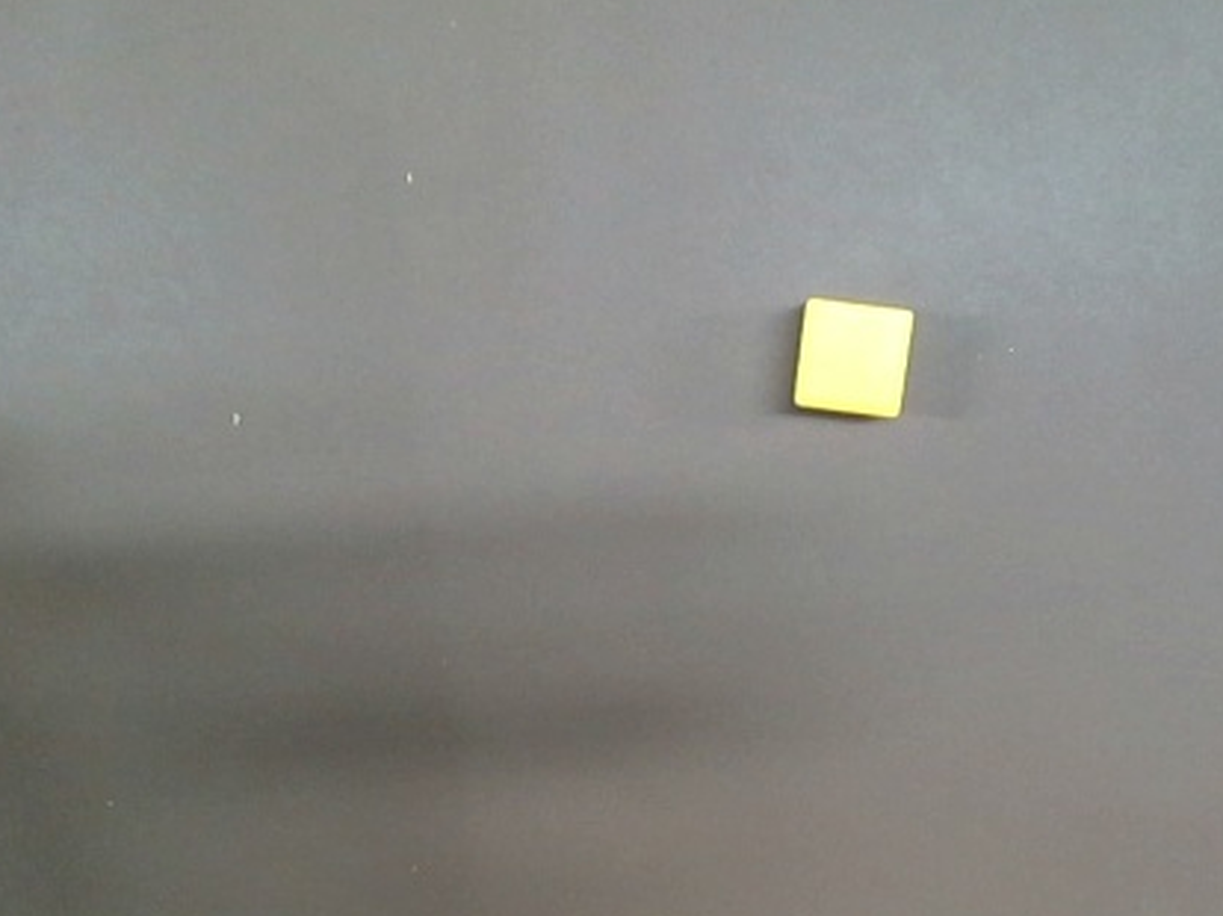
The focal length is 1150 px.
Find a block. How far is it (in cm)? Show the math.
Position in the image: (852, 359)
Edges: (845, 414), (860, 302)
Size in pixels = √((860 − 845)² + (414 − 302)²) = 113 px
Physical size ≈ 5.2 cm
Distance from the camera = focal length × physical size / size in pixels = 1150 × 5.2 / 113 = 52.9 cm
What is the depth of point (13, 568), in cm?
61.5
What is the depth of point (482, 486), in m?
0.598
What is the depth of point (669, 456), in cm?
59.2
